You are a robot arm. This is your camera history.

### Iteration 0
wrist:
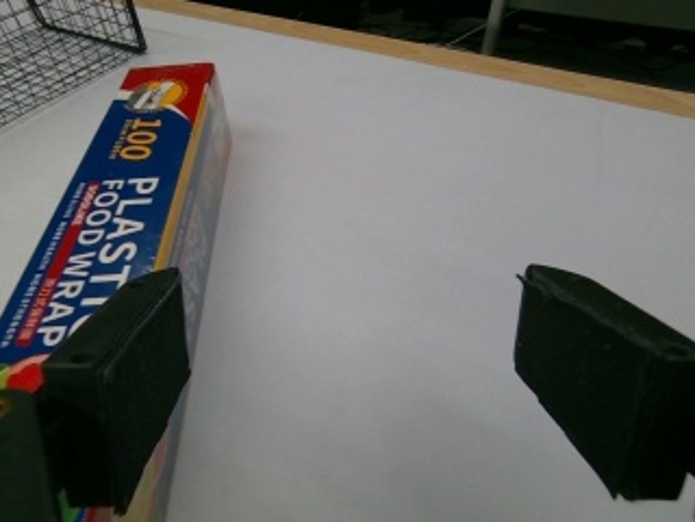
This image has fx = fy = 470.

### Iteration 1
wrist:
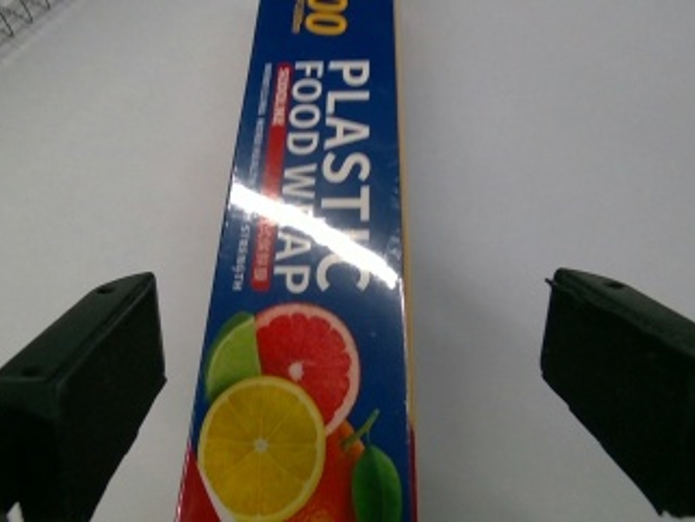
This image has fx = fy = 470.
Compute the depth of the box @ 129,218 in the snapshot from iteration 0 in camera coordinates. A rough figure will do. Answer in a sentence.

Relative to the camera, the box @ 129,218 in the snapshot from iteration 0 sits at a depth of 18 cm.

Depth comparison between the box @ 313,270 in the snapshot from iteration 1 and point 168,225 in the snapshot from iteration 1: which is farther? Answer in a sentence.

Of the box @ 313,270 in the snapshot from iteration 1 and point 168,225 in the snapshot from iteration 1, the one sitting further away is point 168,225 in the snapshot from iteration 1.

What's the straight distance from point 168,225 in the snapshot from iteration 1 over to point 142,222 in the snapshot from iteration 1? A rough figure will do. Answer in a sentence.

Taking depth into account, point 168,225 in the snapshot from iteration 1 and point 142,222 in the snapshot from iteration 1 are 1 cm apart.

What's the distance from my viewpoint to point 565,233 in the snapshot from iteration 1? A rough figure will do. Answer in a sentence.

Point 565,233 in the snapshot from iteration 1 has a depth from the camera of 19 cm.

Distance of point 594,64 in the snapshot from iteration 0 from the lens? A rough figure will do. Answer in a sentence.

The depth of point 594,64 in the snapshot from iteration 0 is 169 cm.

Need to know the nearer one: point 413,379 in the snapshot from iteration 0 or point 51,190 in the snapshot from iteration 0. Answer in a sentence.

Weighing point 413,379 in the snapshot from iteration 0 against point 51,190 in the snapshot from iteration 0 for camera distance, the nearer is point 413,379 in the snapshot from iteration 0.

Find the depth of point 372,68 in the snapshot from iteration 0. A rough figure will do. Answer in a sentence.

Relative to the camera, point 372,68 in the snapshot from iteration 0 sits at a depth of 38 cm.

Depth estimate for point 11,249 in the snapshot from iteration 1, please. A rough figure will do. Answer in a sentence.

Point 11,249 in the snapshot from iteration 1 is at a depth of 19 cm.

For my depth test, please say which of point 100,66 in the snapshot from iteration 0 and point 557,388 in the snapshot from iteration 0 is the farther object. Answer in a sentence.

Of point 100,66 in the snapshot from iteration 0 and point 557,388 in the snapshot from iteration 0, the one sitting further away is point 100,66 in the snapshot from iteration 0.

